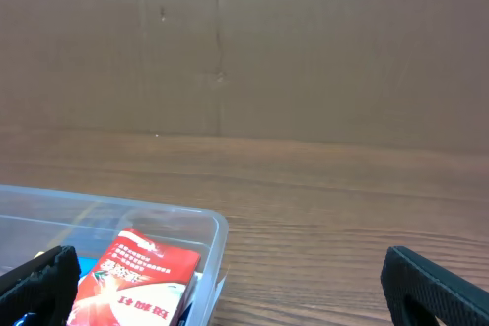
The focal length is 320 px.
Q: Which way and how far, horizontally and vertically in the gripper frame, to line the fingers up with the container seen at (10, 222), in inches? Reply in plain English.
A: The alignment correction needed for the container seen at (10, 222) in the gripper's frame is 8.4 in to the left and 4.9 in down.
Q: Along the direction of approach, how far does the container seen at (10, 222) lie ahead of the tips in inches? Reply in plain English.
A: For the fingertips to be even with the container, the arm must advance 7.1 in.
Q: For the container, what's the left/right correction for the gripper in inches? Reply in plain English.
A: The off-center distance of the container from the gripper centerline is 8.4 in to the left.
